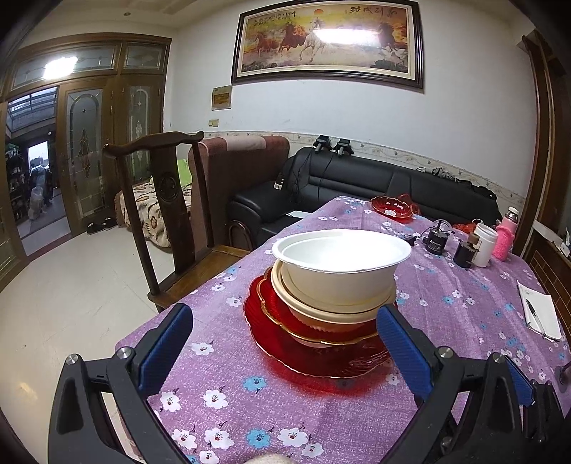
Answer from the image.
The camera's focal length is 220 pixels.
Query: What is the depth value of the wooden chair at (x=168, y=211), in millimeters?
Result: The depth is 681 millimeters.
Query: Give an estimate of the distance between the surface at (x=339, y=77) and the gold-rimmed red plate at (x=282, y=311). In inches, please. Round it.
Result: The distance is about 79 inches.
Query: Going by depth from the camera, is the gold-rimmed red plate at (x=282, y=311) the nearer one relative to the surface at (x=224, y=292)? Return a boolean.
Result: True
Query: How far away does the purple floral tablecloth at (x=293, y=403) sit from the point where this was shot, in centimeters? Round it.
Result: Maybe 18 centimeters.
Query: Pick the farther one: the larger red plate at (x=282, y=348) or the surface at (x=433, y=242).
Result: The farther one is the surface at (x=433, y=242).
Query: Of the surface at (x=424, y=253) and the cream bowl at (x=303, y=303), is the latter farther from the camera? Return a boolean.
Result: False
